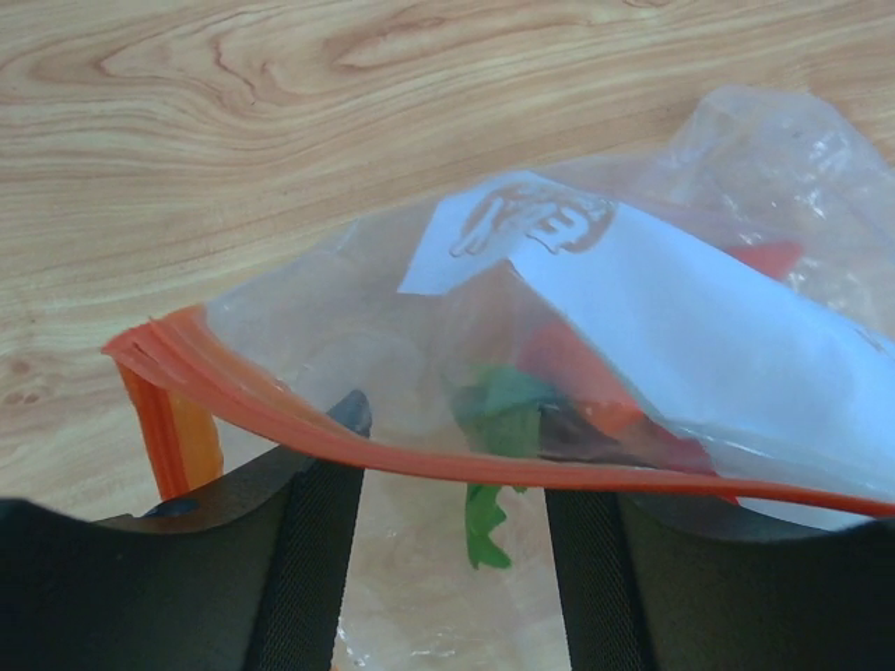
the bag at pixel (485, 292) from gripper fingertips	3 in
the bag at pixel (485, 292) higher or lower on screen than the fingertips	higher
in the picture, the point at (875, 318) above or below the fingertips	above
